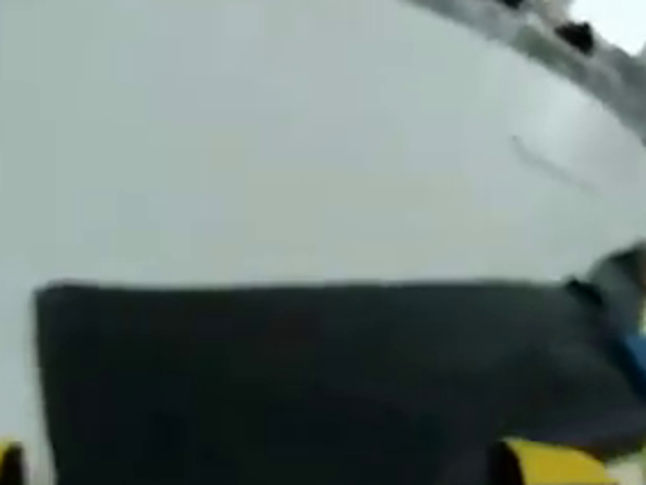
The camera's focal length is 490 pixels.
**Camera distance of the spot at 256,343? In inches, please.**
About 7.3 in.

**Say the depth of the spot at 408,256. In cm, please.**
27.3 cm, roughly.

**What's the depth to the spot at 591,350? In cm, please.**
It's roughly 26.8 cm from the lens.

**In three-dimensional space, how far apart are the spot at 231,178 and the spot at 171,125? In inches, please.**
About 2.1 in, straight-line.

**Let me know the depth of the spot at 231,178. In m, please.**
Looks like 0.257 m.

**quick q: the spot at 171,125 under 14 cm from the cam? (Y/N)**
N

